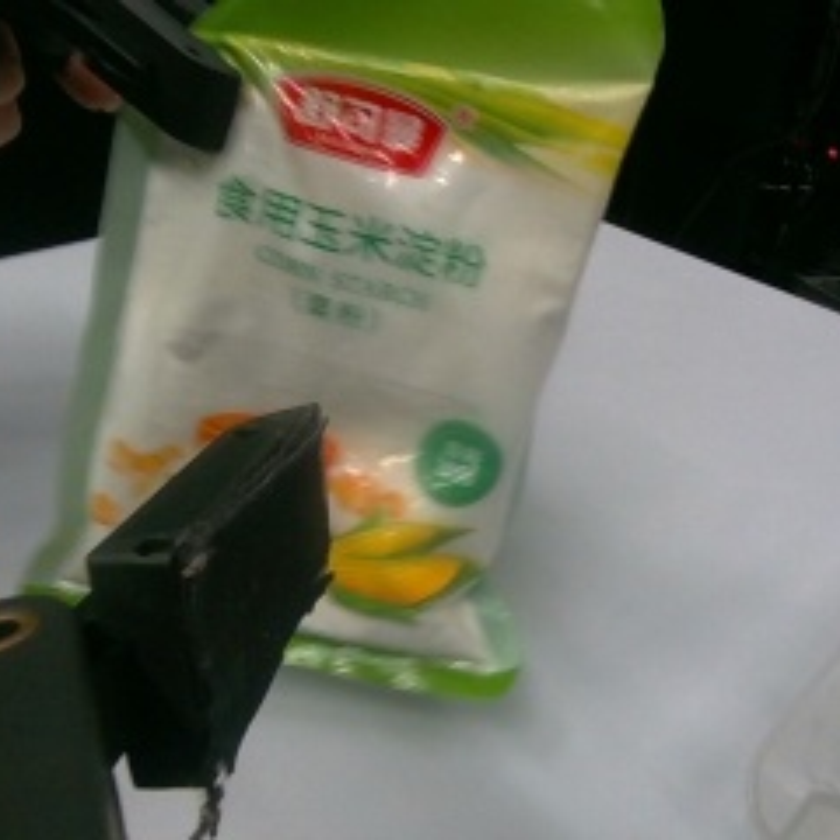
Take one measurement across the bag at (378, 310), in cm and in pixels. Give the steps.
Real size: about 12.2 cm
Endpoints: (110, 248), (557, 352)
Apparent size = sqrt((557 - 110)^2 + (352 - 248)^2) = 459 px
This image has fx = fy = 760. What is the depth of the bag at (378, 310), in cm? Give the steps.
Distance = focal length * real size / apparent size = 760 * 12.2 / 459 = 20.2 cm
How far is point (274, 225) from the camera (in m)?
0.195
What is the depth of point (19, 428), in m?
0.385
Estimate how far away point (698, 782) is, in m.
0.249
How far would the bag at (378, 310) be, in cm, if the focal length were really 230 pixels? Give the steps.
Distance = focal length * real size / apparent size = 230 * 12.2 / 459 = 6.1 cm
